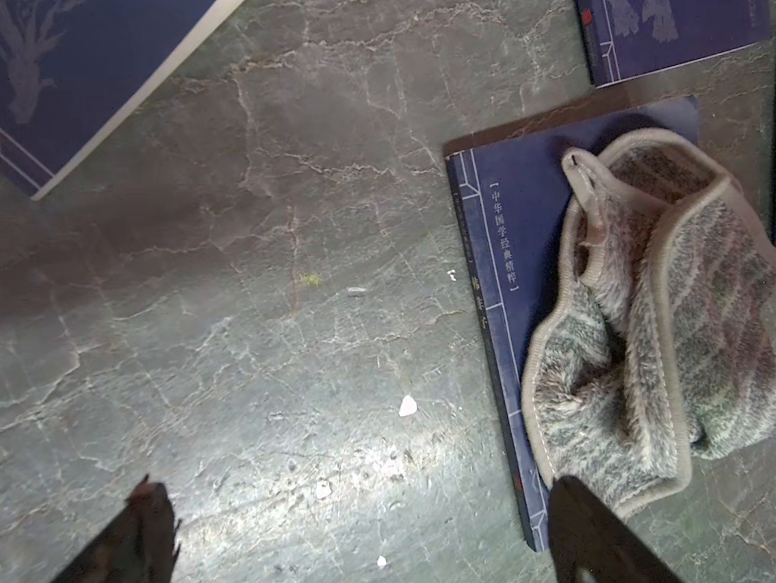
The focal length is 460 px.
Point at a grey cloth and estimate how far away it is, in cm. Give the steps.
Pixel: (651, 368)
Opposite edges: (555, 307), (772, 347)
Span in the image = √((772 − 555)² + (347 − 307)²) = 221 px
Real span ≈ 10.7 cm
Distance from the camera = focal length × real span ÷ span in the image = 460 × 10.7 ÷ 221 = 22.3 cm
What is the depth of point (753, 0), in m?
0.271
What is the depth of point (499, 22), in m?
0.227
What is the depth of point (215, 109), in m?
0.179
